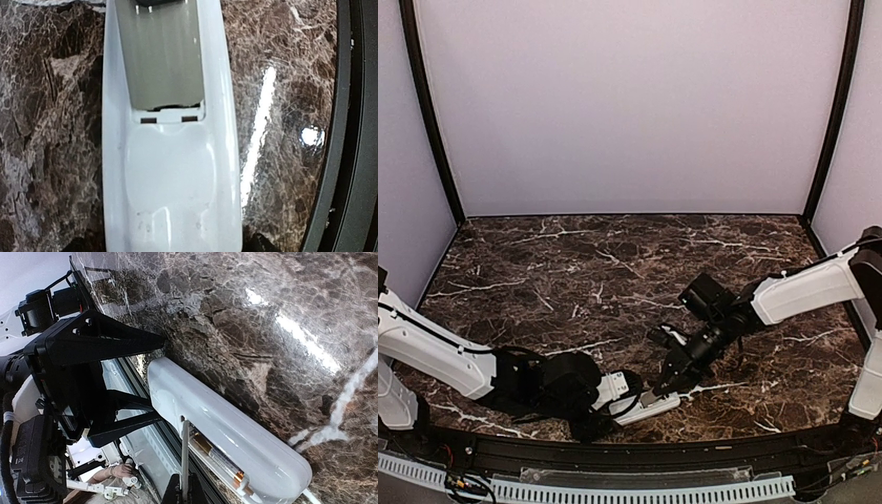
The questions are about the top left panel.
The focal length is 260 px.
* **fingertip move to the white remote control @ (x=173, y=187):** right: 0.1 cm, up: 3.3 cm and forward: 0.1 cm
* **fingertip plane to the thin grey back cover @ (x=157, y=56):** 1.2 cm
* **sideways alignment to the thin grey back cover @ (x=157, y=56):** left: 0.4 cm
